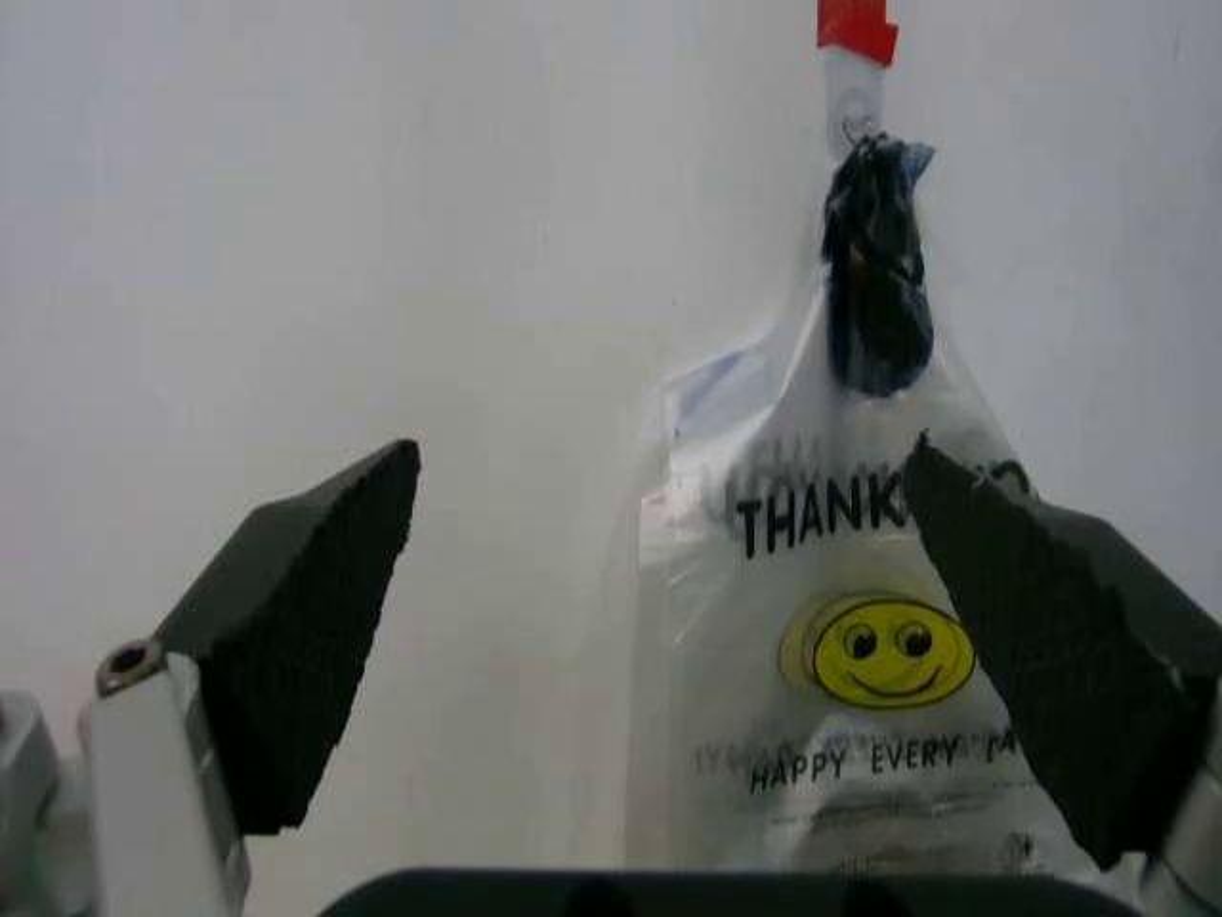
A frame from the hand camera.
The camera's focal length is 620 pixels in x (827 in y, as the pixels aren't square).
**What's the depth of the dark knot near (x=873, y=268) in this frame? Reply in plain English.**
Seen from the camera, the dark knot near (x=873, y=268) lies at a depth of 0.397 meters.

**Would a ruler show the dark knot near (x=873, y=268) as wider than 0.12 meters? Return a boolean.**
false

